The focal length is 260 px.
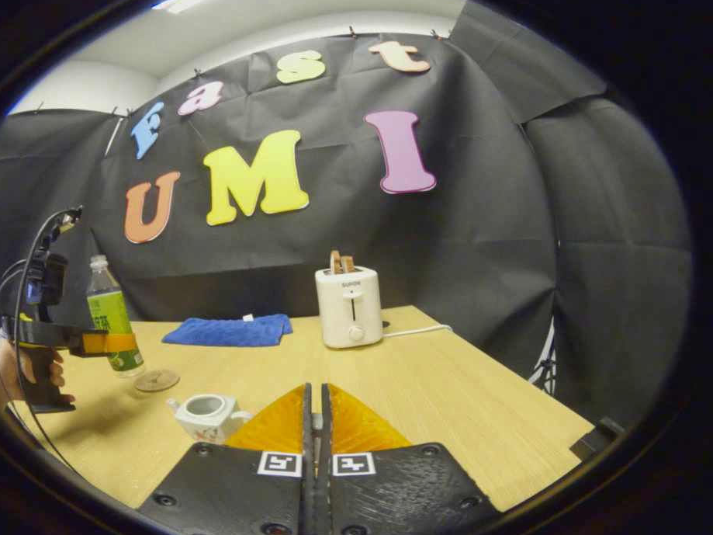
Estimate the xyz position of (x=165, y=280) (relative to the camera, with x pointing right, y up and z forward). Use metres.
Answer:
(-0.703, -0.035, 0.756)

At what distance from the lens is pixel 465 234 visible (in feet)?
2.35

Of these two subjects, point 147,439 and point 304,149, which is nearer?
point 147,439

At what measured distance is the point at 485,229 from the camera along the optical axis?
2.293 feet

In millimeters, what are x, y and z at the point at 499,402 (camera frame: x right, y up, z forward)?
(192, -181, 242)

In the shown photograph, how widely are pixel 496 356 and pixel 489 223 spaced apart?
0.47 meters

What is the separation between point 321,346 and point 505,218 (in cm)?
66.9

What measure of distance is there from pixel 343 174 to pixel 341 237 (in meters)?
0.22

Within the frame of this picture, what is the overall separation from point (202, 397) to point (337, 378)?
0.22m

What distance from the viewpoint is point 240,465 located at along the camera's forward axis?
0.05 metres

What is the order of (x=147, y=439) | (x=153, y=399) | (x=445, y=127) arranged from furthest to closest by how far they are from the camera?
(x=445, y=127)
(x=153, y=399)
(x=147, y=439)

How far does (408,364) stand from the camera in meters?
0.40

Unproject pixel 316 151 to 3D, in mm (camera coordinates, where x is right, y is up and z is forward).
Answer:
(-109, 419, 723)

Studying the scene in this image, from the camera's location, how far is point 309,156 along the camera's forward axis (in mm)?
725

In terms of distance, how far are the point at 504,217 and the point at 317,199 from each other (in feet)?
1.87

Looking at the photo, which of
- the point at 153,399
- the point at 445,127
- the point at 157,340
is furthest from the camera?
the point at 445,127

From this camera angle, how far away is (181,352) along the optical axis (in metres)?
0.46

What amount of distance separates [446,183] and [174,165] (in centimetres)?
100.9

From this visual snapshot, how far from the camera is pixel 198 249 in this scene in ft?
2.48

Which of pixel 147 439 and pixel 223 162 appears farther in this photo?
pixel 223 162

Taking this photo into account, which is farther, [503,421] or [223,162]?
[223,162]

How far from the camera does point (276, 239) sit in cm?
74.4

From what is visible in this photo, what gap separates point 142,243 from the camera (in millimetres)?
762
